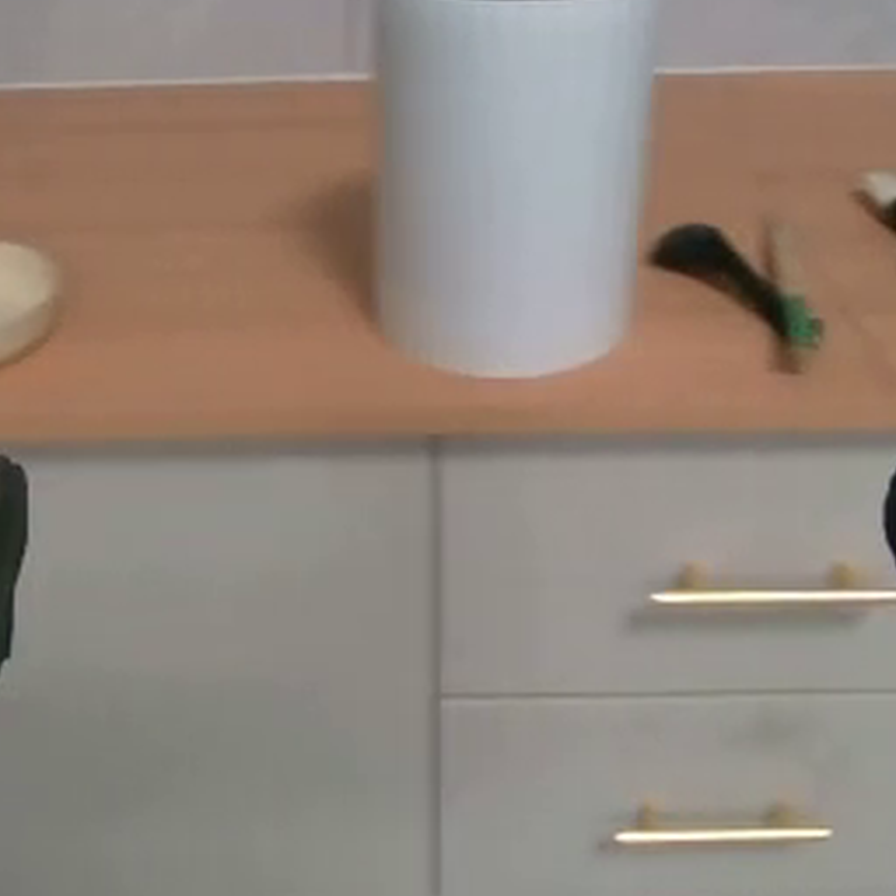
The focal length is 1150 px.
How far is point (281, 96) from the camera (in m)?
1.020
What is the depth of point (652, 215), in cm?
76.8
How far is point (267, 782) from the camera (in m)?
0.790
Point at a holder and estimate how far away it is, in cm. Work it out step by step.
Location: (516, 155)
Edges: (379, 157), (645, 157)
Apparent size = 645 - 379 = 266 px
Physical size: about 13.1 cm
Distance from the camera = focal length * physical size / apparent size = 1150 * 13.1 / 266 = 56.6 cm
